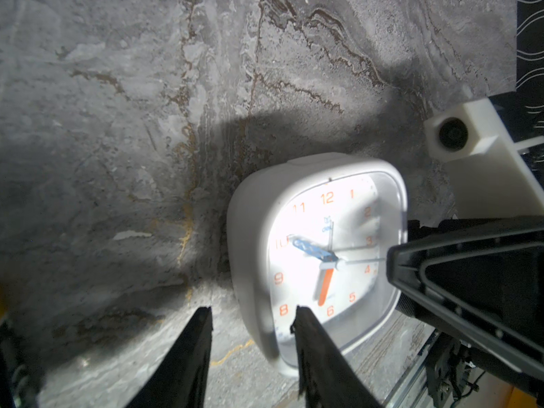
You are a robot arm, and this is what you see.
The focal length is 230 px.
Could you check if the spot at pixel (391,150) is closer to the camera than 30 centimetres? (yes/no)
yes

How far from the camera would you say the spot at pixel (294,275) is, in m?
0.144 metres

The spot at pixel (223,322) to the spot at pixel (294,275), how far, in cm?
4.9 centimetres

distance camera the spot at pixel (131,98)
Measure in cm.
8.9 centimetres

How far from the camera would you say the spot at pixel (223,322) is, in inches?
5.0 inches

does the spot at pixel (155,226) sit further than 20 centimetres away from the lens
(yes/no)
no

